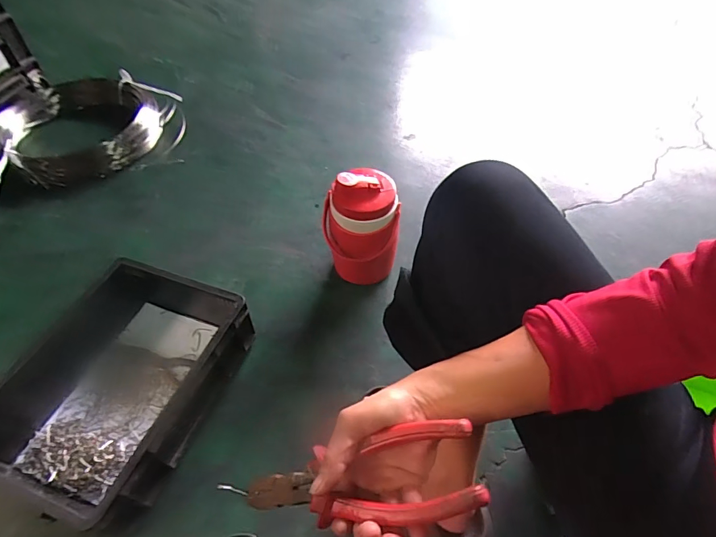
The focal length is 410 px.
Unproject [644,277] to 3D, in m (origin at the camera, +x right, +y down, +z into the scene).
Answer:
(0.216, 0.007, 0.308)

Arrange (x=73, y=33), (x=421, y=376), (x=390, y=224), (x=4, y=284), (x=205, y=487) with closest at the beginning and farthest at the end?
(x=421, y=376)
(x=205, y=487)
(x=390, y=224)
(x=4, y=284)
(x=73, y=33)

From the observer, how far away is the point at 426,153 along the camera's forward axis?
1.089m

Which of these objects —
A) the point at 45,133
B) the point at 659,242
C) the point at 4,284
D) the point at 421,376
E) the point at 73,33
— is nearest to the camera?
the point at 421,376

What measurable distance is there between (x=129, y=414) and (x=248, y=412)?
18.5 cm

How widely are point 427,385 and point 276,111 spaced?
3.482ft

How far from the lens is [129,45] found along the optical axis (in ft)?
4.531

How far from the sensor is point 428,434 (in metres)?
0.301

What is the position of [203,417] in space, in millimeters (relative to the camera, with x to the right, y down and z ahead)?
(-235, 226, 632)

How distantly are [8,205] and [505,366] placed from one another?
1089 mm

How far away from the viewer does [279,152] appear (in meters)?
1.088

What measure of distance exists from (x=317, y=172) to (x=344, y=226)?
0.394 meters

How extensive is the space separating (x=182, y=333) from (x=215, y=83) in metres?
0.890

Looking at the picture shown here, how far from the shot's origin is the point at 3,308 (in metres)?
0.773

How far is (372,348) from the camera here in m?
0.734

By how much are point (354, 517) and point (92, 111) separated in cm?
126.9

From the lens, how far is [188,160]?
1.089 metres

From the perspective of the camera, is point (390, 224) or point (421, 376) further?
point (390, 224)

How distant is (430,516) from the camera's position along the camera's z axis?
0.276m

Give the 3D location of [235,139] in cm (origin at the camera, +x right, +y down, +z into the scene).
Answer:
(-32.8, -34.7, 111.2)

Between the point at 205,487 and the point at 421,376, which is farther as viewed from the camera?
the point at 205,487

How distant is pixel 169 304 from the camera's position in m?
0.771

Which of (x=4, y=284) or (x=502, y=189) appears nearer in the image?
(x=502, y=189)
